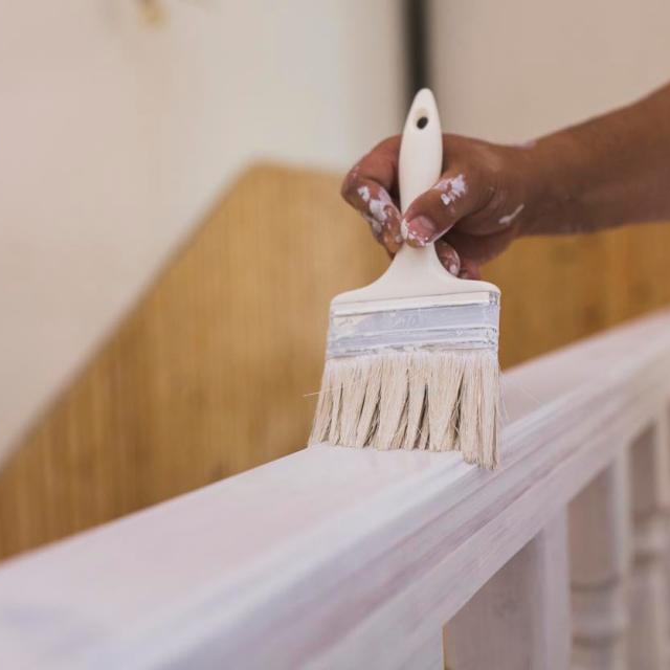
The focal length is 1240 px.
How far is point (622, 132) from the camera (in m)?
0.89
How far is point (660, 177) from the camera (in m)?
0.91
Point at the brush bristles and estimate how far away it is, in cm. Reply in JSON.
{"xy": [411, 403], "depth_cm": 68.8}
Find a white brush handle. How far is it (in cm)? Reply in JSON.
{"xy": [412, 184], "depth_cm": 75.5}
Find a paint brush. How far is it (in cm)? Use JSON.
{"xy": [412, 340], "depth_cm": 71.3}
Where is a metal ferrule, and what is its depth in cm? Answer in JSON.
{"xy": [414, 329], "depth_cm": 71.4}
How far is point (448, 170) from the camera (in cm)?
75.8
